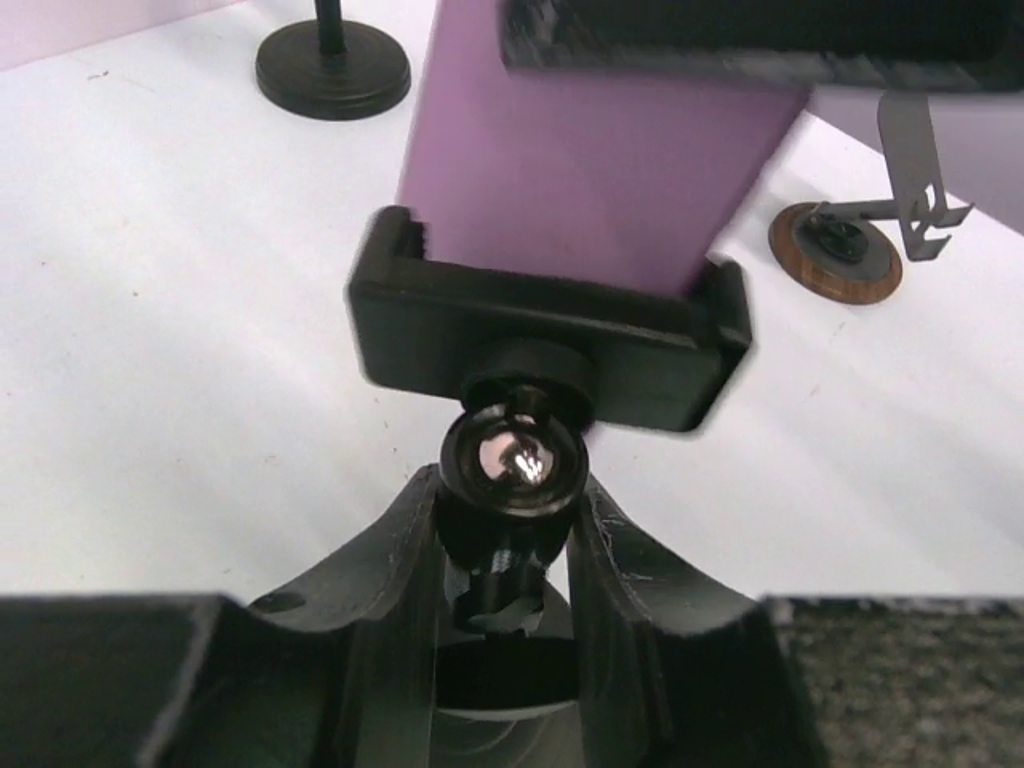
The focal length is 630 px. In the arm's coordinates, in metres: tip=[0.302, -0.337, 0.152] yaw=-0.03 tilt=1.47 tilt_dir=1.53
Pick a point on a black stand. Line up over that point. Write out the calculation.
Black stand: pixel (328, 68)
Going straight down, the gripper lands at: (509, 463)
Gap right in the picture: about -0.119 m
Gap up in the picture: about 0.382 m
Picture right, in the arm's axes = (cos(yaw), sin(yaw)) = (cos(-0.03), sin(-0.03)) = (1.000, -0.030)
Picture up, in the arm's axes = (-sin(yaw), cos(yaw)) = (0.030, 1.000)
Move = gap right * picture right + gap up * picture up = -0.119 * (1.000, -0.030) + 0.382 * (0.030, 1.000) = (-0.108, 0.386) m
New position = tip + move = (0.302, -0.337) + (-0.108, 0.386) = (0.194, 0.049) m
Distance to move = sqrt((-0.108)^2 + 0.386^2) = 0.401 m
Lined up already (within 0.02 m)? 0.401 >= 0.02, so no
